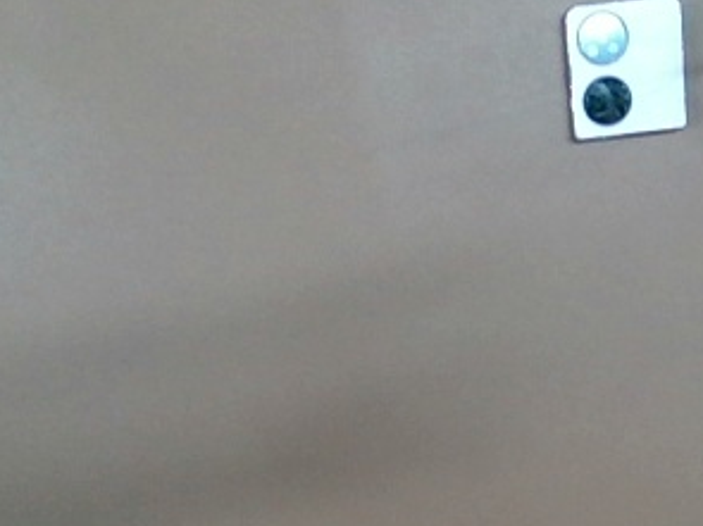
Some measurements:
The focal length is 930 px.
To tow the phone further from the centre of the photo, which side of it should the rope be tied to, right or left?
right
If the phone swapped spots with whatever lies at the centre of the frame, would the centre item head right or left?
right
